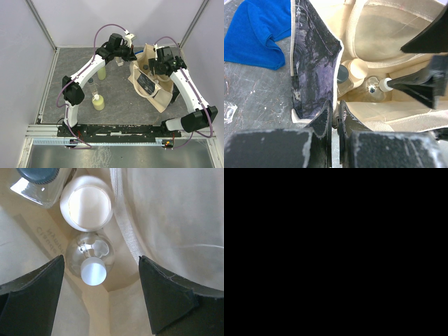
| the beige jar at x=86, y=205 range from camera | 166 millimeters. |
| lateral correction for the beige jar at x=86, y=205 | Left. |
